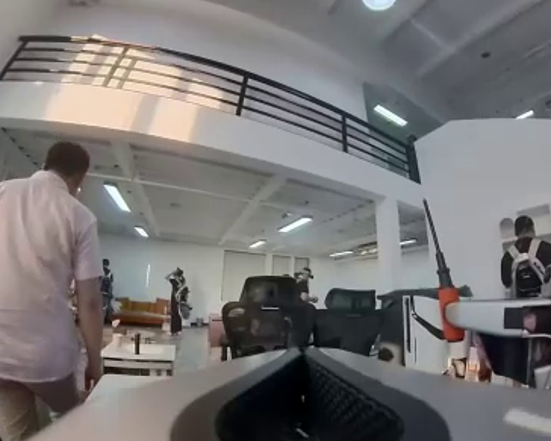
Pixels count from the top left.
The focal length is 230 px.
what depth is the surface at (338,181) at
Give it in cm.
Its depth is about 273.9 cm.
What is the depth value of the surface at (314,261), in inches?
The depth is 223.3 in.
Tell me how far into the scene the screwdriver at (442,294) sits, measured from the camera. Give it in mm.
Roughly 184 mm.
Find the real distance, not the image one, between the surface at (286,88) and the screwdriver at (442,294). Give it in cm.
About 338.0 cm apart.
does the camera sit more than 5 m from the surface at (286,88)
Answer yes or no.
no
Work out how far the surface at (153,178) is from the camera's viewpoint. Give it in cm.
337.3 cm or so.
